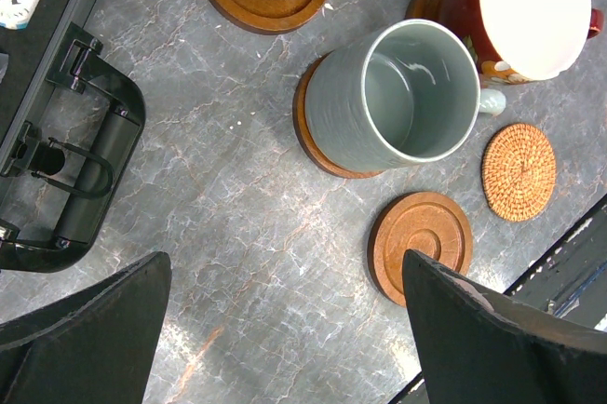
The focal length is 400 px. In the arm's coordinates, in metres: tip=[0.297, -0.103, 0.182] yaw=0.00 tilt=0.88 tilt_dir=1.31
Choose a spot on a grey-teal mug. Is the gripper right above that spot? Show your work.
Grey-teal mug: pixel (397, 100)
Where the gripper would land: (220, 225)
Offset right in the image ≈ 0.149 m
Offset up in the image ≈ 0.103 m
Image right, in the arm's axes = (cos(yaw), sin(yaw)) = (cos(0.00), sin(0.00)) = (1.000, 0.000)
Image up, in the arm's axes = (-sin(yaw), cos(yaw)) = (0.000, 1.000)
Move = offset right × image right + offset up × image up = 0.149 × (1.000, 0.000) + 0.103 × (0.000, 1.000) = (0.149, 0.103) m
Goal = tip + move = (0.297, -0.103) + (0.149, 0.103) = (0.446, 0.000) m
Length of the move = √(0.149² + 0.103²) = 0.181 m
Lined up (within 0.02 m)? 0.181 ≥ 0.02, so no
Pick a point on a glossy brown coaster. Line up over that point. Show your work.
Glossy brown coaster: pixel (259, 12)
Where the gripper would land: (220, 225)
Offset right in the image ≈ 0.030 m
Offset up in the image ≈ 0.162 m
Image right, in the arm's axes = (cos(yaw), sin(yaw)) = (cos(0.00), sin(0.00)) = (1.000, 0.000)
Image up, in the arm's axes = (-sin(yaw), cos(yaw)) = (0.000, 1.000)
Move = offset right × image right + offset up × image up = 0.030 × (1.000, 0.000) + 0.162 × (0.000, 1.000) = (0.030, 0.162) m
Goal = tip + move = (0.297, -0.103) + (0.030, 0.162) = (0.327, 0.059) m
Length of the move = √(0.030² + 0.162²) = 0.165 m
Lined up before moving (within 0.02 m)? 0.165 ≥ 0.02, so no
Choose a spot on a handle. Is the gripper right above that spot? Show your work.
Handle: pixel (597, 16)
Where the gripper would land: (220, 225)
Offset right in the image ≈ 0.298 m
Offset up in the image ≈ 0.167 m
Image right, in the arm's axes = (cos(yaw), sin(yaw)) = (cos(0.00), sin(0.00)) = (1.000, 0.000)
Image up, in the arm's axes = (-sin(yaw), cos(yaw)) = (0.000, 1.000)
Move = offset right × image right + offset up × image up = 0.298 × (1.000, 0.000) + 0.167 × (0.000, 1.000) = (0.298, 0.167) m
Goal = tip + move = (0.297, -0.103) + (0.298, 0.167) = (0.595, 0.064) m
Length of the move = √(0.298² + 0.167²) = 0.342 m
Lined up (within 0.02 m)? 0.342 ≥ 0.02, so no
